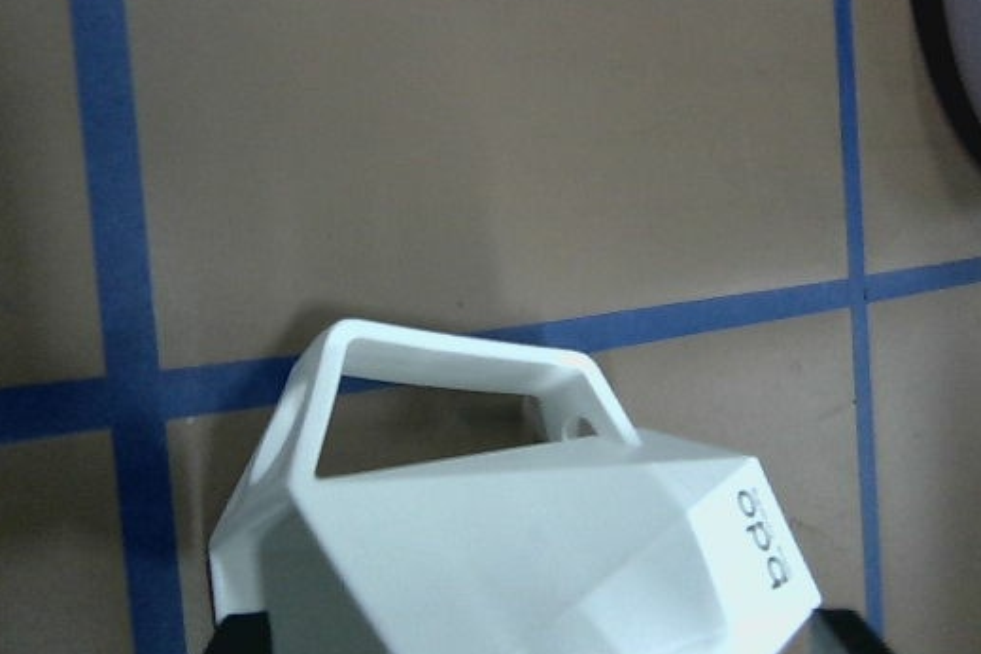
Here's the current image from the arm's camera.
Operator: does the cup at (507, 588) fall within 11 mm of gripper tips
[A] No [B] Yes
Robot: A
